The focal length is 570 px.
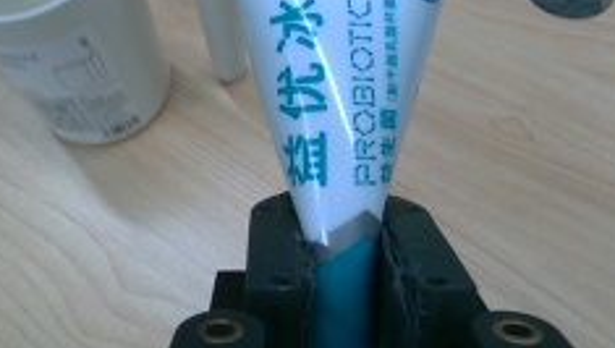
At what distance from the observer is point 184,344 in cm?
6.6

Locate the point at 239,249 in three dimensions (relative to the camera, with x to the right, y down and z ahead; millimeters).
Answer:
(-31, 34, 254)

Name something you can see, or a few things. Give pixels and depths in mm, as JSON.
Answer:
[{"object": "tube", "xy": [338, 35], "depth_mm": 83}]

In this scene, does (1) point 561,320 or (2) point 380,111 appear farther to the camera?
(1) point 561,320

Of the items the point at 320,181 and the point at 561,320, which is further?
the point at 561,320

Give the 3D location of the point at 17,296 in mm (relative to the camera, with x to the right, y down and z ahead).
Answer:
(-130, 55, 245)

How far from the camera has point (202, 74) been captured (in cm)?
29.7

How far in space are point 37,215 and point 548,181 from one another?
0.24 metres

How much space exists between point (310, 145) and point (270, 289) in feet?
0.07

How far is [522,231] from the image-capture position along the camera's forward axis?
25.7cm

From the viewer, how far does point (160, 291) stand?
0.25 meters

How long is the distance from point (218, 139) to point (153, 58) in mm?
49

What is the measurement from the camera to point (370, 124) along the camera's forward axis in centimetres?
8.6

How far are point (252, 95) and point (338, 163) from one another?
212mm

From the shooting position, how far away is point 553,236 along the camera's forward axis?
256mm

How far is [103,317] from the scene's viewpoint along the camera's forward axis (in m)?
0.24

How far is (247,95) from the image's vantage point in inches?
11.47

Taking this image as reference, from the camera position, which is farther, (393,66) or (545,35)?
(545,35)
